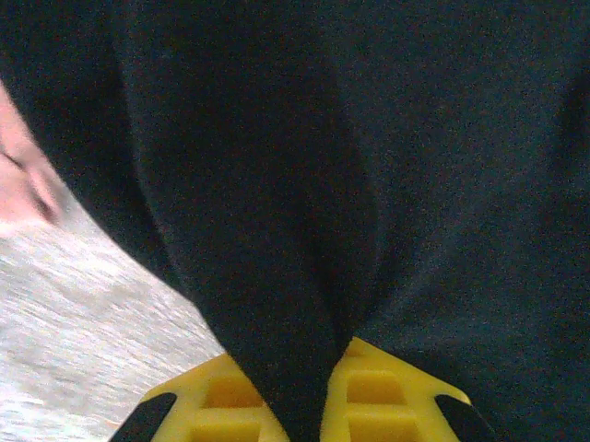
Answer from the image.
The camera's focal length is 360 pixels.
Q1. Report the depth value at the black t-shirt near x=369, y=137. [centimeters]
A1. 14.0 centimeters.

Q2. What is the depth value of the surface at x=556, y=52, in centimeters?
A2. 13.8 centimeters.

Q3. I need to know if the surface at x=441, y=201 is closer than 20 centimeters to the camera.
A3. Yes.

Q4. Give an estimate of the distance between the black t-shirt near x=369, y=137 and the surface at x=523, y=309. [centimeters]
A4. 9.7 centimeters.

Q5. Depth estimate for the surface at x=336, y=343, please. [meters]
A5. 0.083 meters.

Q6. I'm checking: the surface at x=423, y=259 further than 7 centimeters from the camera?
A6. Yes.

